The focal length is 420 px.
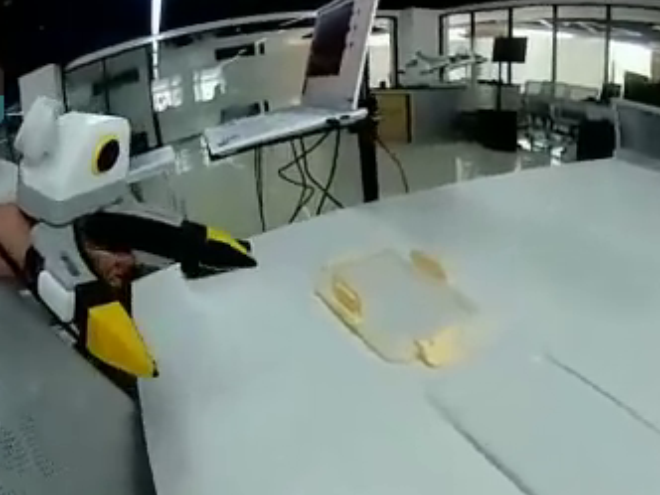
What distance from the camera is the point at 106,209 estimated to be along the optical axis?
0.916ft

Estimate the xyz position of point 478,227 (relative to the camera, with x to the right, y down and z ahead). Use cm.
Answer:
(20.0, -3.0, 54.9)

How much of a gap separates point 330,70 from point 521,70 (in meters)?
5.093

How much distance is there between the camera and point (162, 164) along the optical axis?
1741 mm

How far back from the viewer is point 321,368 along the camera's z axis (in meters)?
0.331

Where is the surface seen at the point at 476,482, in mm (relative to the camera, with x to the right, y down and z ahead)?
(82, 138, 208)

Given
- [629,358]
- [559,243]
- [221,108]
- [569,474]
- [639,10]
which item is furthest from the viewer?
[221,108]

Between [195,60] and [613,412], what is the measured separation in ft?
19.326

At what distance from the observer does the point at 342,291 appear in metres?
0.391

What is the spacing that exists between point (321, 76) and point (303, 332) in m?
0.618

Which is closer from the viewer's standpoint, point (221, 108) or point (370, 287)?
point (370, 287)

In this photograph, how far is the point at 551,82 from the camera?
179.26 inches

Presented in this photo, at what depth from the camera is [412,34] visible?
543.8 centimetres

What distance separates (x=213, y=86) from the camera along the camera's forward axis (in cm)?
521.5

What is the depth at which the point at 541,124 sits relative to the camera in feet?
13.984

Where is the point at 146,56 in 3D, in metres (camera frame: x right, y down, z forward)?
(-2.564, -2.602, 4.857)

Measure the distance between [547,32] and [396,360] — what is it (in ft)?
18.755

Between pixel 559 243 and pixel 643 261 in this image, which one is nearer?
pixel 643 261

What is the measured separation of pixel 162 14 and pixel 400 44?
3324 millimetres

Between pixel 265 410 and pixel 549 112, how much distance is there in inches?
194.47

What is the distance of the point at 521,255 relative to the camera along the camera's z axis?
461mm

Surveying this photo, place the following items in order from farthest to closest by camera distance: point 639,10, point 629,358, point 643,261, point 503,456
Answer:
point 639,10
point 643,261
point 629,358
point 503,456

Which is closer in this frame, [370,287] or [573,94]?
[370,287]
